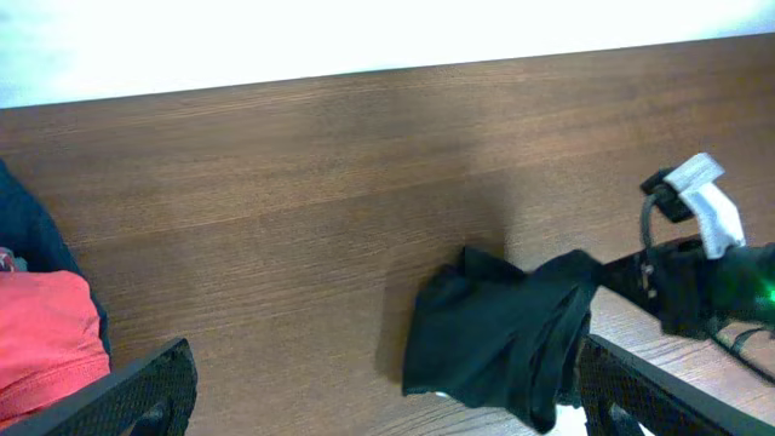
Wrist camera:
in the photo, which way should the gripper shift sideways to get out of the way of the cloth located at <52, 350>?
Right.
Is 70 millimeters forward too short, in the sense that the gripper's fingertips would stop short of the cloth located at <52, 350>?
Yes.
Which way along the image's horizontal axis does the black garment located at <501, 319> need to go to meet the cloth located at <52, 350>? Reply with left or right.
Left.
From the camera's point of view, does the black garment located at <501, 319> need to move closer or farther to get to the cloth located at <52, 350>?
Closer.
